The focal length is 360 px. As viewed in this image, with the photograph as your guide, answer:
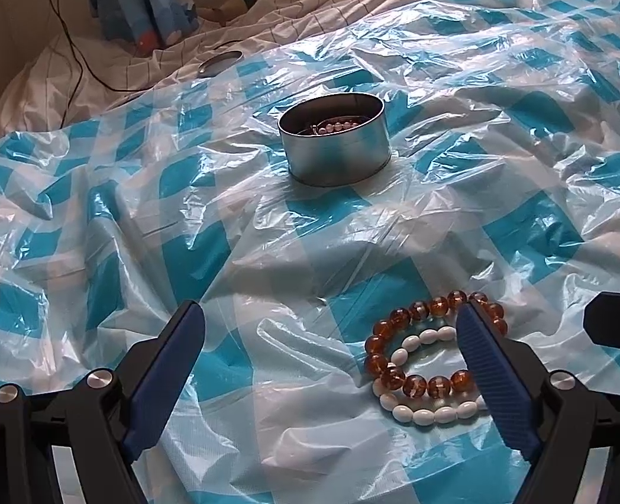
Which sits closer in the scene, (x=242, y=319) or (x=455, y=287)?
(x=455, y=287)

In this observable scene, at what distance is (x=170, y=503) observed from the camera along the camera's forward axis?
0.13 meters

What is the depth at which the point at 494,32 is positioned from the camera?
45.0 centimetres

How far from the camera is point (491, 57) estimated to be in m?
0.38

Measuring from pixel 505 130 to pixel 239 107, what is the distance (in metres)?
0.35

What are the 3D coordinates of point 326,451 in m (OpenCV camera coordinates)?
(0.006, 0.090, 0.146)

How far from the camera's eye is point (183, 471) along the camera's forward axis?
0.14m

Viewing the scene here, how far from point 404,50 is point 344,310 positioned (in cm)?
42.1

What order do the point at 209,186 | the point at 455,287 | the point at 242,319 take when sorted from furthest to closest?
the point at 209,186 > the point at 242,319 > the point at 455,287

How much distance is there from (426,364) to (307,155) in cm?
19.7

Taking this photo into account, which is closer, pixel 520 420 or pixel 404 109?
pixel 520 420

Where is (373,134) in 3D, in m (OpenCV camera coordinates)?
(0.053, -0.098, 0.291)

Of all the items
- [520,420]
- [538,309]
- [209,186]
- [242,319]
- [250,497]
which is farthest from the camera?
[209,186]

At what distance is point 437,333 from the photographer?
0.18 metres

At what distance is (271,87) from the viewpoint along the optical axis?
1.598 ft

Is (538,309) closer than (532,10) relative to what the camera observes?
Yes

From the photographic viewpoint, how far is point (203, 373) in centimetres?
19.2

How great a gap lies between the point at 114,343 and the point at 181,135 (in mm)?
342

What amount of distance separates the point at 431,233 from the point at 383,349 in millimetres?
80

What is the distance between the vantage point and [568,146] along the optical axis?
0.25m

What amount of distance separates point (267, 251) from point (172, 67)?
2.284 ft

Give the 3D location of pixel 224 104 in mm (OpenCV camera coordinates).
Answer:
(-133, -222, 515)

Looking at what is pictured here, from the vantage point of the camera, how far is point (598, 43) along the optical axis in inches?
13.67
